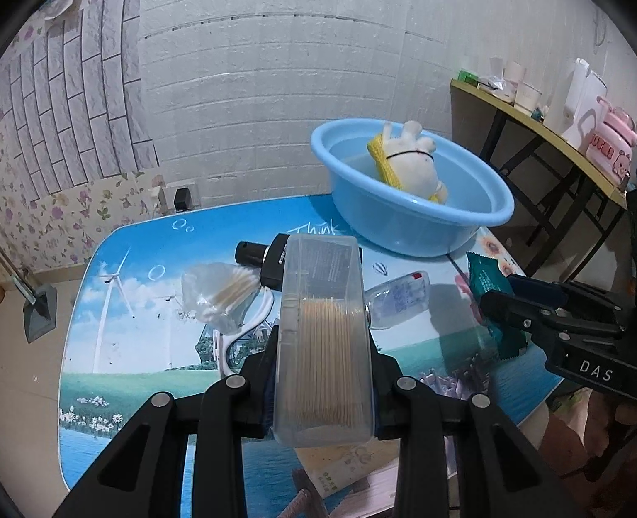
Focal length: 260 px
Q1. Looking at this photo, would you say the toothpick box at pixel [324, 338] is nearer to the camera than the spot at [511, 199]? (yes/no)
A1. Yes.

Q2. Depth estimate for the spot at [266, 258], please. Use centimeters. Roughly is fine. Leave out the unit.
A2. 23

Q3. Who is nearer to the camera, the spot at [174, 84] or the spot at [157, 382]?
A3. spot at [157, 382]

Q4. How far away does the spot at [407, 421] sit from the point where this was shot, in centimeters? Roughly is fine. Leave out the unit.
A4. 6

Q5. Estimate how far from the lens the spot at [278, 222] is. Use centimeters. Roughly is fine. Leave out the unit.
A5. 30

